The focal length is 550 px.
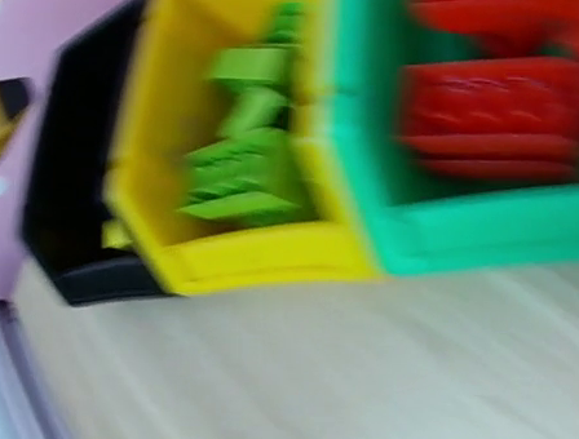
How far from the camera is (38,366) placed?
16.37 inches

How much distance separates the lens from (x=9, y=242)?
0.514 meters

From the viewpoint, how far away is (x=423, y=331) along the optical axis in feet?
0.749

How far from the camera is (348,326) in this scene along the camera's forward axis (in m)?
0.251

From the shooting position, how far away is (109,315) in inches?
14.33

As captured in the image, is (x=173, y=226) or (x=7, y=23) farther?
(x=7, y=23)

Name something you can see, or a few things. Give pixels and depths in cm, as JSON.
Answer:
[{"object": "green container", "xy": [521, 227], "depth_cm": 17.6}]

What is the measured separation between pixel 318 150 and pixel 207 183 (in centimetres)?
9.7

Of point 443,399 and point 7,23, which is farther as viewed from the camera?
point 7,23

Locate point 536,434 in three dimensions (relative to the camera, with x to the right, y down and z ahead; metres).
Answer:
(0.097, 0.084, 0.187)

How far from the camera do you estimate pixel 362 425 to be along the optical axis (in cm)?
23.3

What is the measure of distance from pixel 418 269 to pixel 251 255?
3.03 inches

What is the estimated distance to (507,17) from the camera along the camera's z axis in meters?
0.196

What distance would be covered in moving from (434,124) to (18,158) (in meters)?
0.430

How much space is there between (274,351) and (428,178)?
4.64 inches

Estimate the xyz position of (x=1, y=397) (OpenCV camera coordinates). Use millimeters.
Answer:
(-294, 160, 456)

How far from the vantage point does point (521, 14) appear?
192 millimetres

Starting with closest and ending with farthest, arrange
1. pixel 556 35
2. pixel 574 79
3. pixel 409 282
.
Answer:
1. pixel 574 79
2. pixel 556 35
3. pixel 409 282
